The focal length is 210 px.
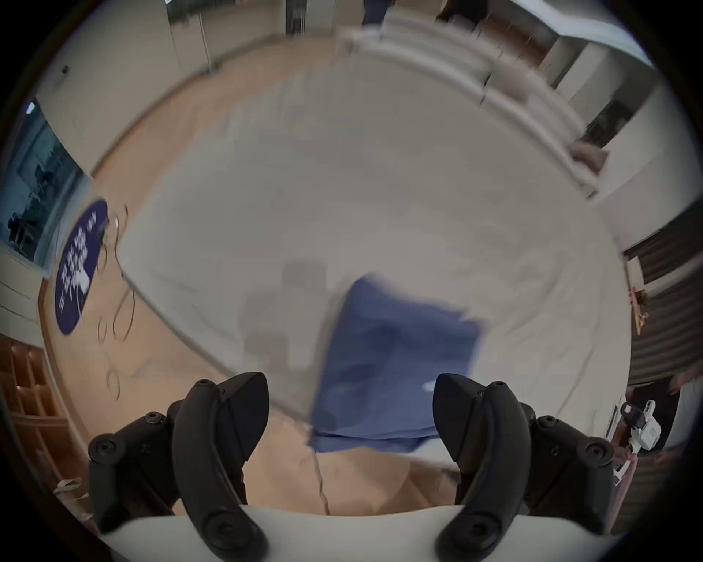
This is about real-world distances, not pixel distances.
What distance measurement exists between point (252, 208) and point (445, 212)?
1.074ft

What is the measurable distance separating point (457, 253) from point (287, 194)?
29.2 centimetres

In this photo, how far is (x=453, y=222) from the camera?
32.7 cm

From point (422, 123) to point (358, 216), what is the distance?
1.144ft

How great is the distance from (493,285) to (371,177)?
0.28 meters

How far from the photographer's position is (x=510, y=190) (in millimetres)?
383

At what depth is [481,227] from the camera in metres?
0.33

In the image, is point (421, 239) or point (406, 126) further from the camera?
point (406, 126)

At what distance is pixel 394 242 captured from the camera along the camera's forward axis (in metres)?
0.30

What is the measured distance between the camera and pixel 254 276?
11.23 inches

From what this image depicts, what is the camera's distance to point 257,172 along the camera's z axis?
31.0cm

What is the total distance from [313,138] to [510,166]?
533 mm

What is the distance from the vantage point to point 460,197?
34.5 centimetres

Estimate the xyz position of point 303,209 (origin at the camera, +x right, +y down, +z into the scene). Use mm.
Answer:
(-74, -111, 302)

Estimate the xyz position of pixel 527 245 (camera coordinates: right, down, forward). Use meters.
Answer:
(0.385, -0.080, 0.345)

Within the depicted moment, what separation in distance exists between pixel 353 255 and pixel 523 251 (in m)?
0.36

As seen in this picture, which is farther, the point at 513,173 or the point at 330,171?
the point at 513,173

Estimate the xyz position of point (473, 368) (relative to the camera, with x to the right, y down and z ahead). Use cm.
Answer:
(19.0, 13.5, 27.1)

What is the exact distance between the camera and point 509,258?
328mm

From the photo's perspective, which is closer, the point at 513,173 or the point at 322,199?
the point at 322,199

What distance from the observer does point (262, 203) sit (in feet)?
0.99
